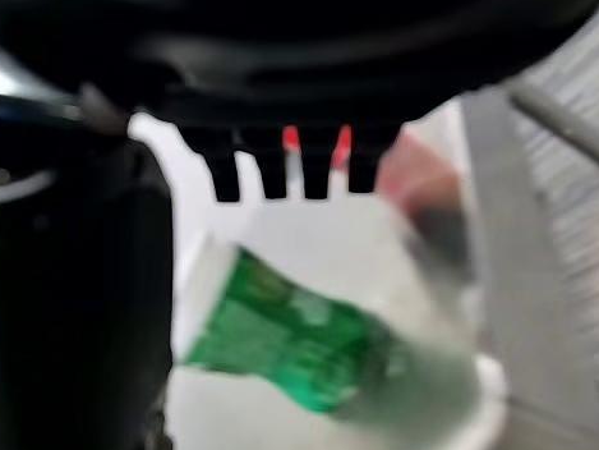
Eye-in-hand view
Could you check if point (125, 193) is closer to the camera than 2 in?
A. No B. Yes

A

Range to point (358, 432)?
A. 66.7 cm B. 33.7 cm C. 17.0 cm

C

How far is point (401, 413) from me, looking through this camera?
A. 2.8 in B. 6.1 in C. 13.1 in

B

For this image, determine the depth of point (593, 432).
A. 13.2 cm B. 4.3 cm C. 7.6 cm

A

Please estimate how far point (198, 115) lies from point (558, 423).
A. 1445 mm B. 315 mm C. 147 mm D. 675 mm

C

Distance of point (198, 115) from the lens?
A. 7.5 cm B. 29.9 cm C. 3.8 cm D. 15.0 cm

A

